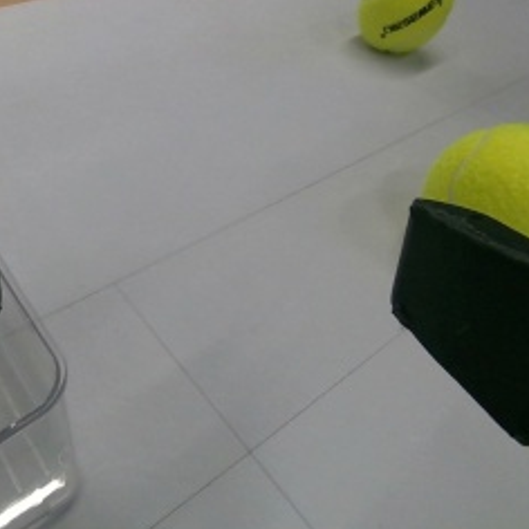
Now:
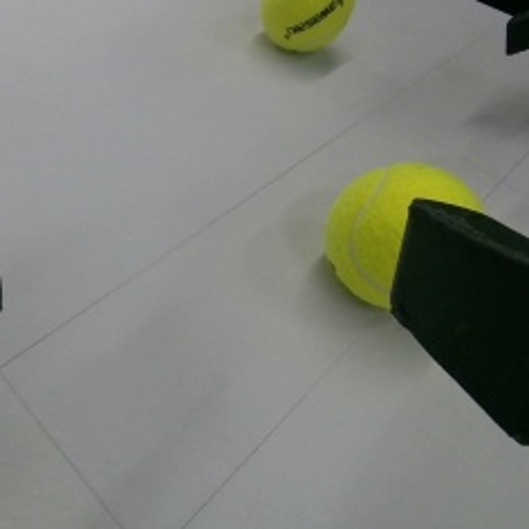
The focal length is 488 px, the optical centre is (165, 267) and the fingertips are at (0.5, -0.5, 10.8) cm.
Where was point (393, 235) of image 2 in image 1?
[494, 183]
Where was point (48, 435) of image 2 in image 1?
[157, 339]
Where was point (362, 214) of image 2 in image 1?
[463, 165]
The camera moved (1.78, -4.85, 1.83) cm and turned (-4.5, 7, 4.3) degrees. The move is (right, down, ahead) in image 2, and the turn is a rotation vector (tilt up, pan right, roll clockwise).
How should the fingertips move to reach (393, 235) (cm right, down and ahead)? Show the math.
Match in image 1: (494, 183)
Lens distortion: small
Corrected for the turn = (494, 183) rotated by (4.5, -7, -4.3) degrees = (410, 129)
Parallax in y = 129 - 235 = -106 px
Pixels from centre = 129 - 267 = -138 px
Depth = (focal length · move down - pixels from centre · move ahead) / parallax = (488 · (-4.85) - (-138) · 1.83) / (-106) = (-2366.8 - (-252.54)) / (-106) = -2114.26 / (-106) = 19.9 cm
Right of the camera = (x - centre x) · depth / focal length = (393 - 165) · 19.9 / 488 = 9.3 cm
Down from the camera = (y - centre y) · depth / focal length = (235 - 267) · 19.9 / 488 = -1.3 cm
Offset = (right, down, depth) - fingertips = (9.3, -1.3, 19.9) - (0.5, -0.5, 10.8) = (8.8, -0.8, 9.1) cm
Between the fingers? no
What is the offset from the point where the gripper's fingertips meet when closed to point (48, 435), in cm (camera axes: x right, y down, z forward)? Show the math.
Match in image 1: (157, 339)
Lens distortion: small
Corrected for the turn = (157, 339) rotated by (4.5, -7, -4.3) degrees = (101, 303)
Parallax in y = 303 - 435 = -132 px
Pixels from centre = 303 - 267 = 36 px
Depth = (focal length · move down - pixels from centre · move ahead) / parallax = (488 · (-4.85) - 36 · 1.83) / (-132) = (-2366.8 - 65.88) / (-132) = -2432.68 / (-132) = 18.4 cm
Right of the camera = (x - centre x) · depth / focal length = (48 - 165) · 18.4 / 488 = -4.4 cm
Down from the camera = (y - centre y) · depth / focal length = (435 - 267) · 18.4 / 488 = 6.3 cm
Offset = (right, down, depth) - fingertips = (-4.4, 6.3, 18.4) - (0.5, -0.5, 10.8) = (-4.9, 6.8, 7.6) cm
Between the fingers? no
